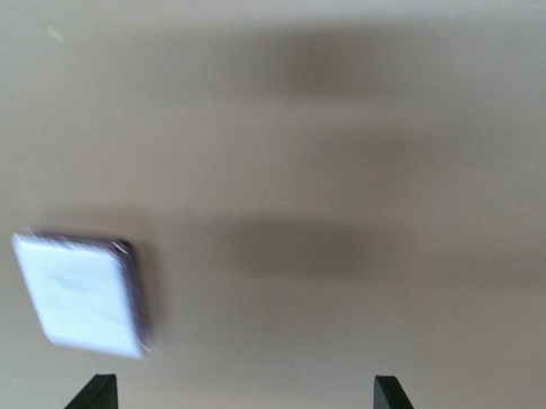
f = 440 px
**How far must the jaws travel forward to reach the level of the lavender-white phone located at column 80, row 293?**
The lavender-white phone located at column 80, row 293: 11.9 centimetres.

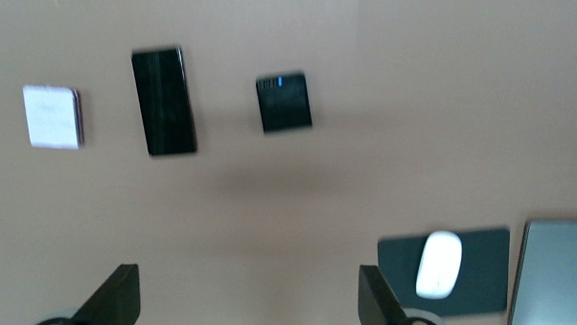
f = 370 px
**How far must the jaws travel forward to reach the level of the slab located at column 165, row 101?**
The slab located at column 165, row 101: 37.5 centimetres.

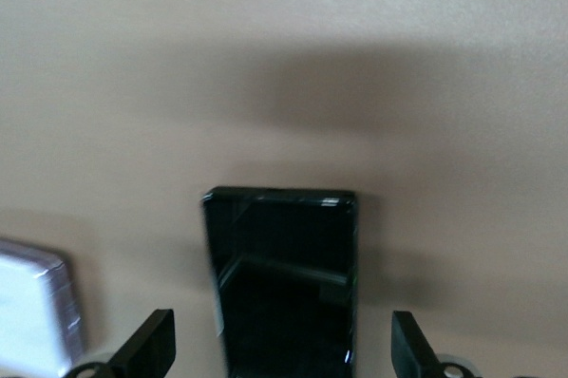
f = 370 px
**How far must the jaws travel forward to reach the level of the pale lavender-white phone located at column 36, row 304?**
The pale lavender-white phone located at column 36, row 304: 4.4 centimetres.

